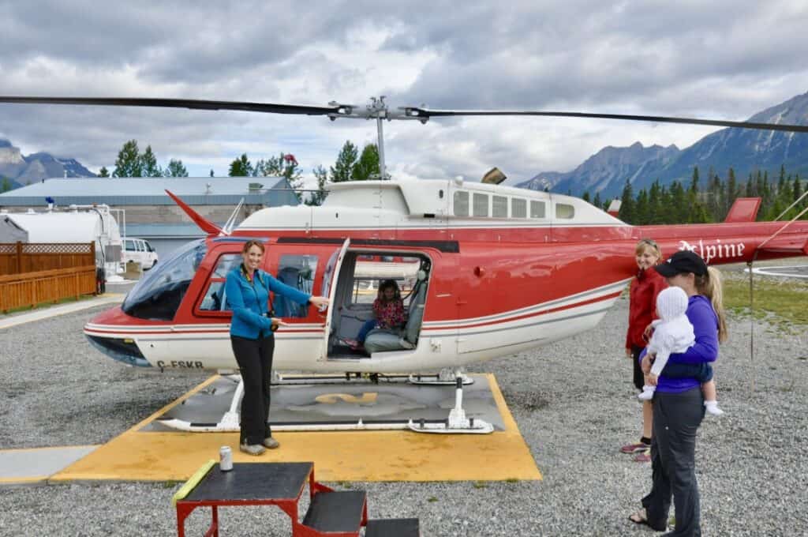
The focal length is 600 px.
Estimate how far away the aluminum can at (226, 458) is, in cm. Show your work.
Edge pixels: (226, 445), (225, 471)
Actual span ≈ 15.6 cm
Apparent span = √((226 - 225)² + (471 - 445)²) = 26 px
Distance from the camera = focal length · actual span / apparent span = 600 · 15.6 / 26 = 360.0 cm
